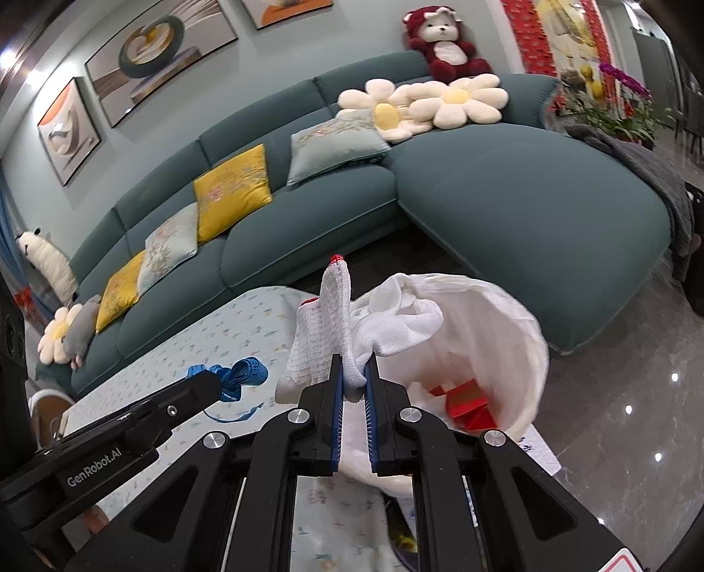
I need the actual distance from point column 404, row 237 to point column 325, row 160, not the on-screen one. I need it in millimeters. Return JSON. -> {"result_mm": 511}
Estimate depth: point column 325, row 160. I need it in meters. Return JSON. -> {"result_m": 0.969}
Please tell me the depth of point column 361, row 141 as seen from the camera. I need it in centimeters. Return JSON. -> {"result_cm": 93.4}
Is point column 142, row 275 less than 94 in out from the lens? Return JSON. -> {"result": true}
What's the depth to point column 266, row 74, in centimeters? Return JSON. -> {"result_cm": 111.6}
